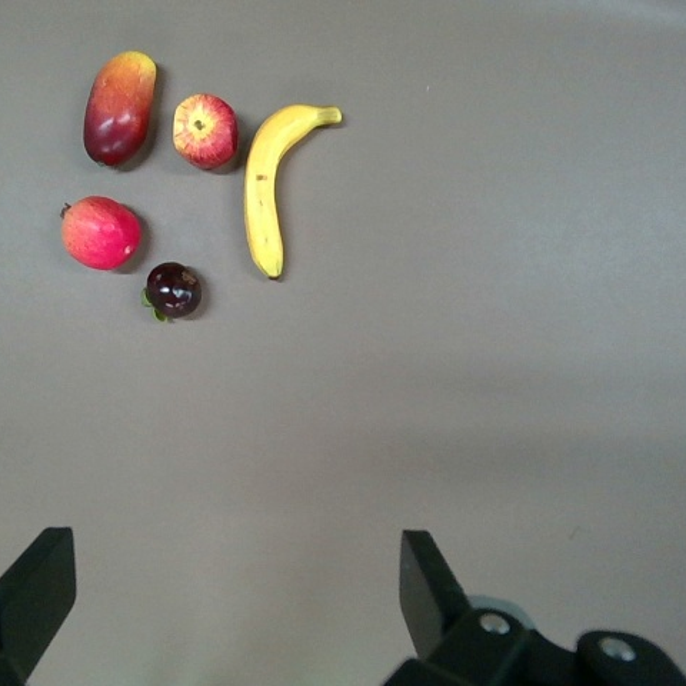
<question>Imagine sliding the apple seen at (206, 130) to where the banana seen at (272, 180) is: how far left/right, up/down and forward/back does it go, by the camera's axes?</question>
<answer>Right by 0.066 m, then down by 0.042 m, then forward by 0.031 m.</answer>
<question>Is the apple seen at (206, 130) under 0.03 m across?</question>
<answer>No.</answer>
